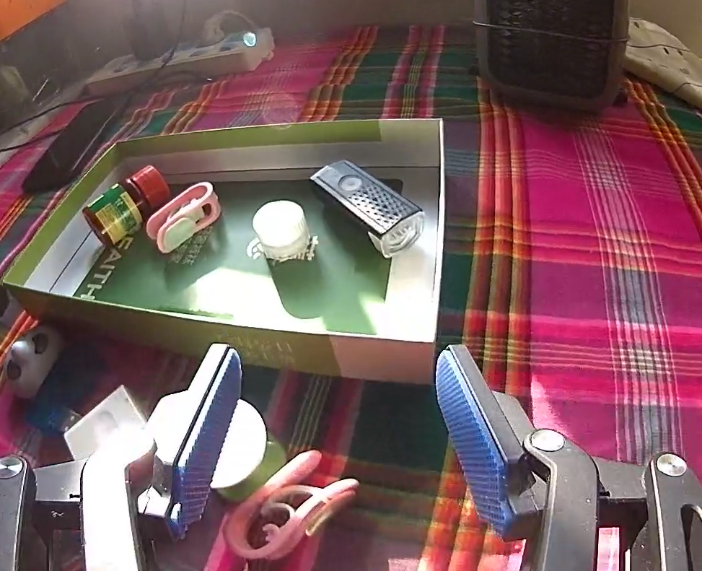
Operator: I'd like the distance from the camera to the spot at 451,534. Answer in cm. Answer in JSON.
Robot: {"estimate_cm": 13.7}
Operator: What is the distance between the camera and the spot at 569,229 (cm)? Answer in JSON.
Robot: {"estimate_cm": 21.7}
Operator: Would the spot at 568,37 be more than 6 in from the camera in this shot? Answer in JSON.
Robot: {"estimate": true}
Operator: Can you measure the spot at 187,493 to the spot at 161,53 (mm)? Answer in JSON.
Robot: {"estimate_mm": 531}
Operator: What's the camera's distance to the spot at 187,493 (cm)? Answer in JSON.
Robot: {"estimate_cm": 7.4}
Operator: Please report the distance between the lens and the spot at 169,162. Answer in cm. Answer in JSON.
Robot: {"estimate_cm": 29.3}
